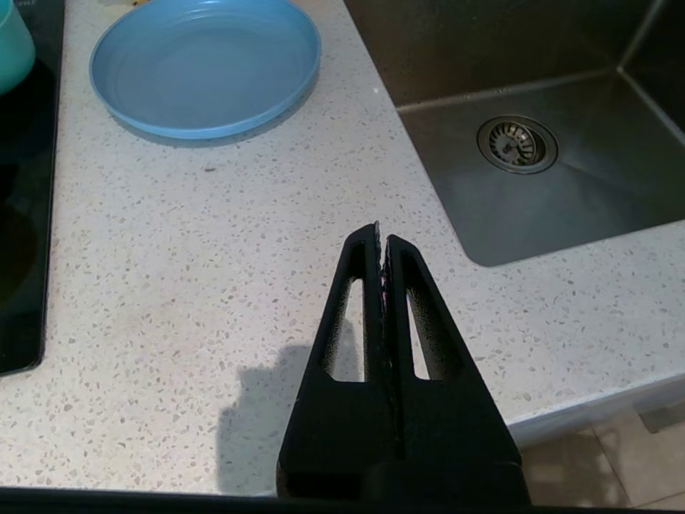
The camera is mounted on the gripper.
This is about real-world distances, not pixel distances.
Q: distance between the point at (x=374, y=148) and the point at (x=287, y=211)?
Straight line: 0.096 meters.

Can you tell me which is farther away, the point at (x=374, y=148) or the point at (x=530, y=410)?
Looks like the point at (x=374, y=148).

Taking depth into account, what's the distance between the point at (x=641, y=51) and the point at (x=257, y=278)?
Best guess: 0.760 meters.

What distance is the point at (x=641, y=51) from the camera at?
Around 0.746 meters.

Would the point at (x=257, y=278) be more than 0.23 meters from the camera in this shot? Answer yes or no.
yes

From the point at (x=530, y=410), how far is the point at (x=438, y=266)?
Roughly 0.108 meters.

